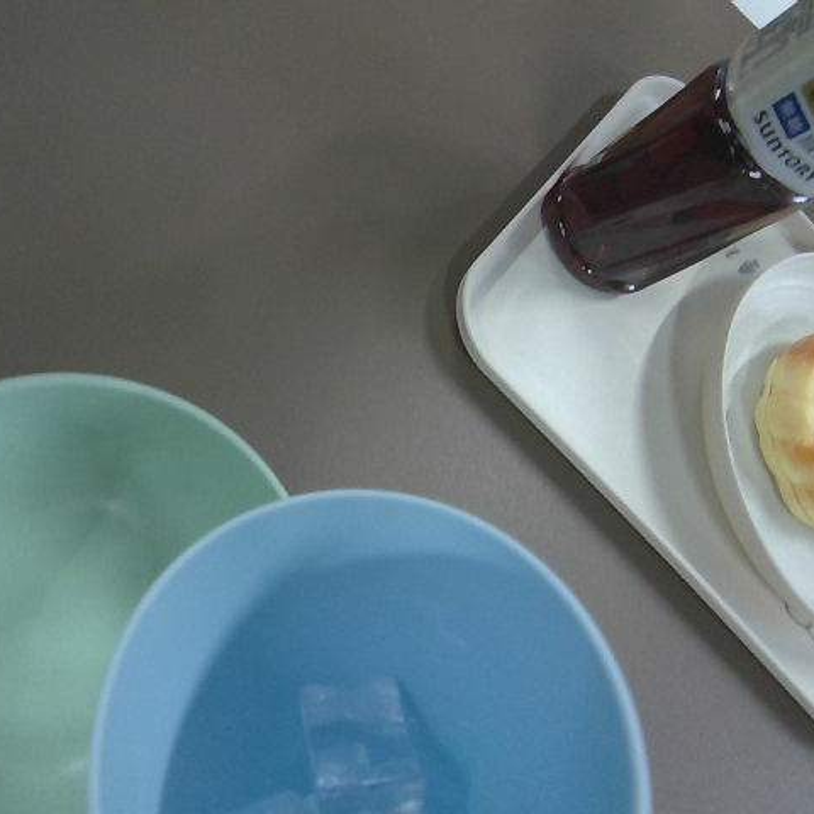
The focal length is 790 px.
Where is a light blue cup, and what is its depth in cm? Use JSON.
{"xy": [346, 589], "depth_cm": 15.3}
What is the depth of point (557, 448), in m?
0.34
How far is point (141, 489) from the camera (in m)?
0.25
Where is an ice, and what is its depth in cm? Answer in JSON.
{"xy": [365, 762], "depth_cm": 15.8}
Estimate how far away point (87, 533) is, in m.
0.25
